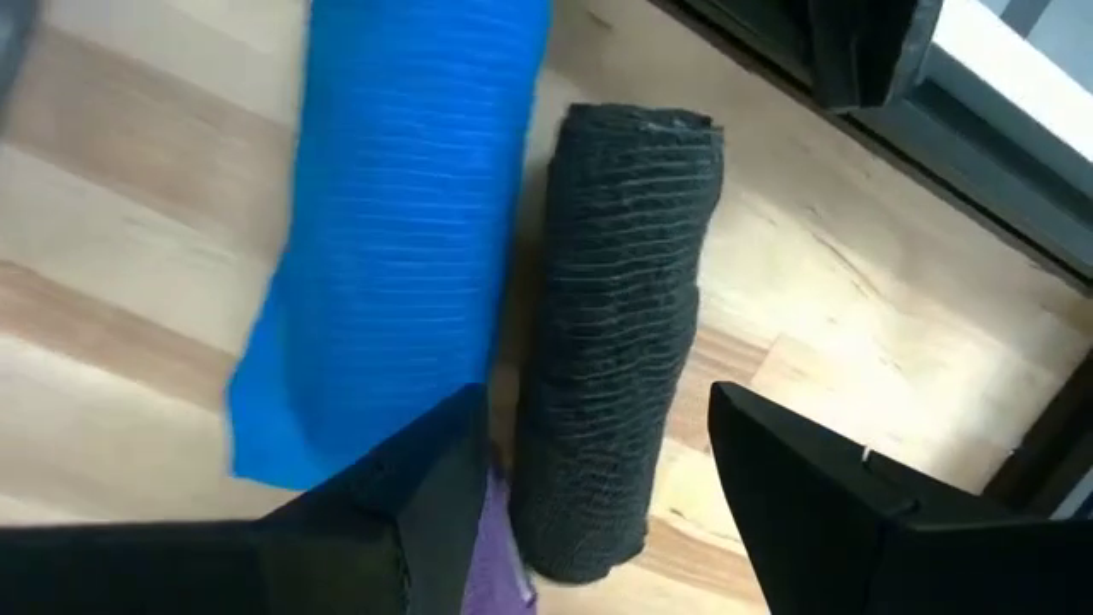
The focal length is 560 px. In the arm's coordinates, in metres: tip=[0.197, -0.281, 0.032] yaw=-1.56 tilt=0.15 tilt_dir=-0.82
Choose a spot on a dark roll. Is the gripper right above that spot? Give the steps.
Dark roll: pixel (613, 325)
Going straight down, the gripper lands at: (609, 402)
Error right in the image ~ 0.000 m
Error up in the image ~ 0.016 m
Image right, in the arm's axes = (cos(yaw), sin(yaw)) = (cos(-1.56), sin(-1.56)) = (0.011, -1.000)
Image up, in the arm's axes = (-sin(yaw), cos(yaw)) = (1.000, 0.011)
Move = error right * image right + error up * image up = 0.000 * (0.011, -1.000) + 0.016 * (1.000, 0.011) = (0.016, 0.000) m
Target = tip + move = (0.197, -0.281) + (0.016, 0.000) = (0.213, -0.281) m
Length of the move = sqrt(0.016**2 + 0.000**2) = 0.016 m
Lined up (within 0.02 m)? 0.016 < 0.02, so yes
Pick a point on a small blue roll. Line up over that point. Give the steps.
Small blue roll: pixel (412, 222)
Going straight down, the gripper lands at: (609, 402)
Error right in the image ~ -0.037 m
Error up in the image ~ 0.035 m
Image right, in the arm's axes = (cos(yaw), sin(yaw)) = (cos(-1.56), sin(-1.56)) = (0.011, -1.000)
Image up, in the arm's axes = (-sin(yaw), cos(yaw)) = (1.000, 0.011)
Move = error right * image right + error up * image up = -0.037 * (0.011, -1.000) + 0.035 * (1.000, 0.011) = (0.035, 0.037) m
Target = tip + move = (0.197, -0.281) + (0.035, 0.037) = (0.232, -0.244) m
Length of the move = sqrt(0.035**2 + 0.037**2) = 0.051 m
Lined up before moving (within 0.02 m)? 0.051 >= 0.02, so no
